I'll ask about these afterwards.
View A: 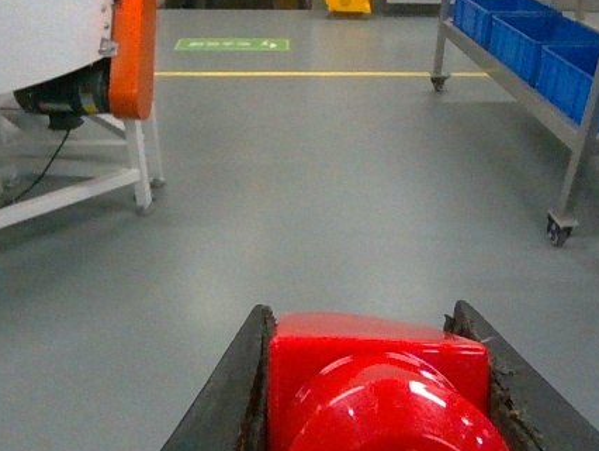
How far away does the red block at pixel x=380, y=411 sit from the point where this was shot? 6.5 centimeters
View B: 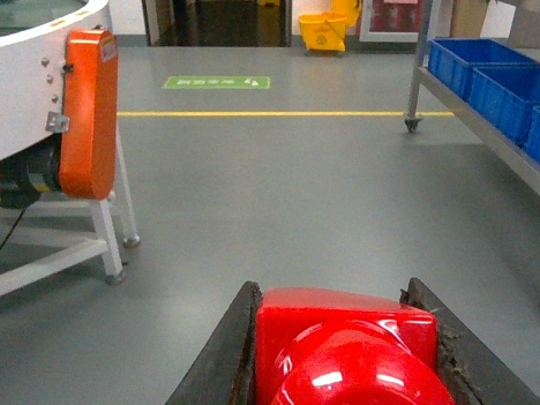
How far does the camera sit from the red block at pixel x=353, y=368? 6.4 centimeters
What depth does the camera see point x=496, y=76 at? 198.0 centimeters
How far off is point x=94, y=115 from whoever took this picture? 119.4 centimeters
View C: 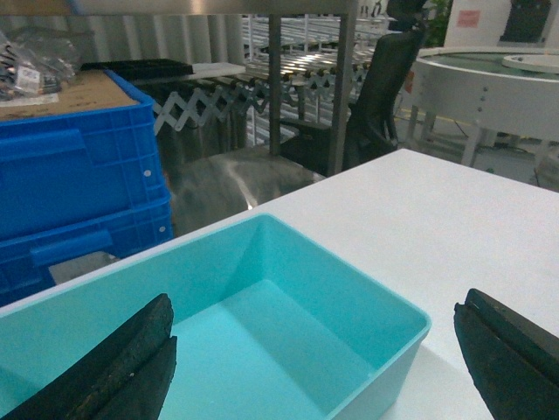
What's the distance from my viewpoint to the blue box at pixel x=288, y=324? 41.3 centimeters
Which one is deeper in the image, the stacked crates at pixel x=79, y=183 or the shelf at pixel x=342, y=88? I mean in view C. the shelf
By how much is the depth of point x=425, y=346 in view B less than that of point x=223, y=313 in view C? 35.3 centimeters
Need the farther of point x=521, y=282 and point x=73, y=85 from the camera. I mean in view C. point x=73, y=85
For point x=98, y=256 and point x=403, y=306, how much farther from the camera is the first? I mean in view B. 164.4 centimeters
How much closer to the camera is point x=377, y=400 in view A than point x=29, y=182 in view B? 117.5 centimeters
